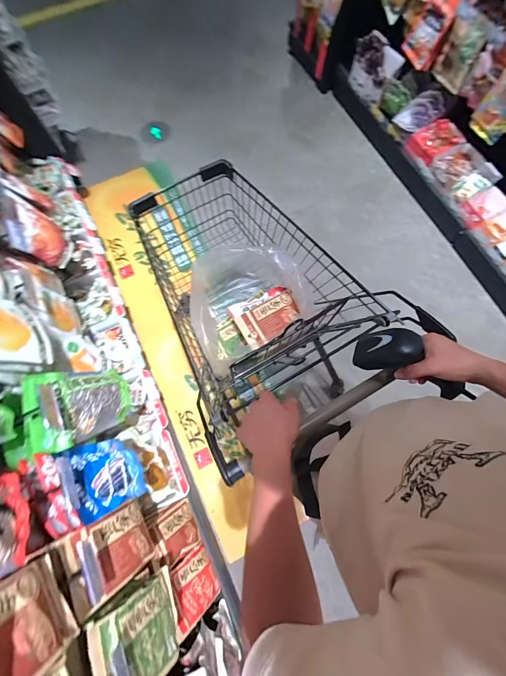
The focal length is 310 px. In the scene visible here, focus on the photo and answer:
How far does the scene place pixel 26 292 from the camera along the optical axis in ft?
2.738

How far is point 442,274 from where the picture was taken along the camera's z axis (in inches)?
62.39

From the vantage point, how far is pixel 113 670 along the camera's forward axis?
1.746 feet

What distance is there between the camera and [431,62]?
4.519 feet

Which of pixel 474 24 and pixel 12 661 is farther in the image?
pixel 474 24

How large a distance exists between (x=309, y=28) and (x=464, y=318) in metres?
1.779

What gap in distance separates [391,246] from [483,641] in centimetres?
179.3

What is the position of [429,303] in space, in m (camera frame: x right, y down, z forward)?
(0.905, -0.177, 1.575)

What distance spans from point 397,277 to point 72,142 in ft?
6.577

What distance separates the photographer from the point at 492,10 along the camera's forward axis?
3.792 ft

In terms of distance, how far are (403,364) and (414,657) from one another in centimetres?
42.0

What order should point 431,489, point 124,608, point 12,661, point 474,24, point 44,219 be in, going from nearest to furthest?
point 431,489, point 12,661, point 124,608, point 44,219, point 474,24

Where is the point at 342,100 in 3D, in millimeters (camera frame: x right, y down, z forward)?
(517, -1364, 1764)

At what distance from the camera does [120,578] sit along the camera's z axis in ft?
2.117

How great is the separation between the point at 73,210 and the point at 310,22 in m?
1.617

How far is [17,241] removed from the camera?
82.8 centimetres

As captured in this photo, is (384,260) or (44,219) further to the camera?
(384,260)

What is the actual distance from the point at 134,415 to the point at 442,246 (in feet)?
5.683

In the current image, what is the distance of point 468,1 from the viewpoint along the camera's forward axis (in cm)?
122.0

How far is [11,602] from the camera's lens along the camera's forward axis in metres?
0.424

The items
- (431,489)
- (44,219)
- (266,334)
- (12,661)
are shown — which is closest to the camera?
(431,489)

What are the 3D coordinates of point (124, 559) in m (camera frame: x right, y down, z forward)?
(-0.284, 0.489, 0.675)

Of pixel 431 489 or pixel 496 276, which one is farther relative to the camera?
pixel 496 276
